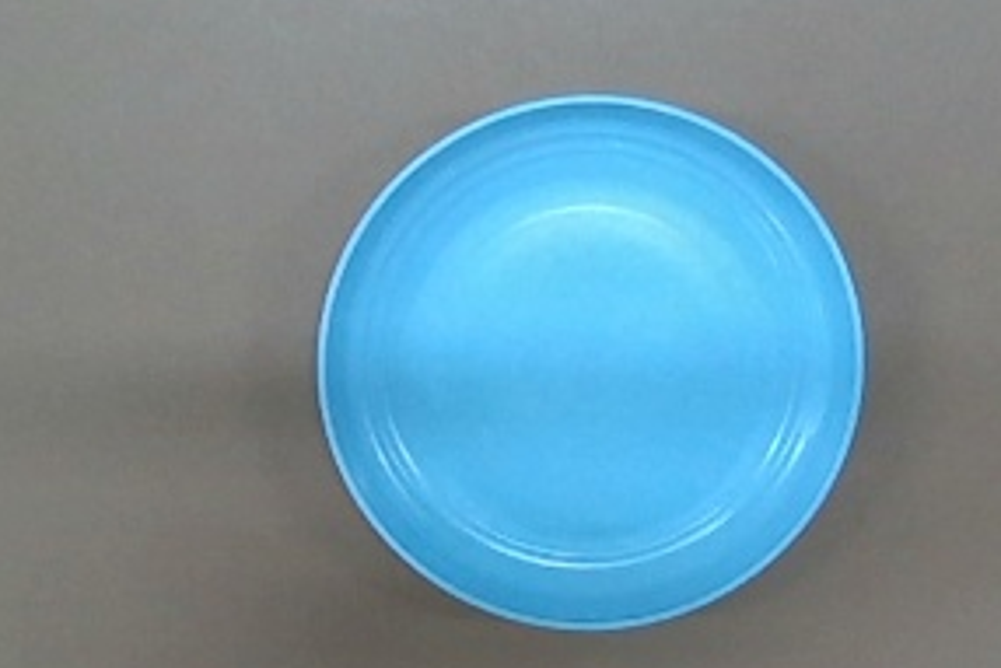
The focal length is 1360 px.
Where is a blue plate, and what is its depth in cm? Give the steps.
Position in the image: (596, 340)
Endpoints: (320, 363), (862, 363)
Apparent size = 862 - 320 = 542 px
True size ≈ 19.7 cm
Distance from the camera = focal length × true size / apparent size = 1360 × 19.7 / 542 = 49.4 cm
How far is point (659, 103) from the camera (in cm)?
46.7
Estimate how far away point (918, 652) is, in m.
0.55
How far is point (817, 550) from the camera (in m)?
0.54
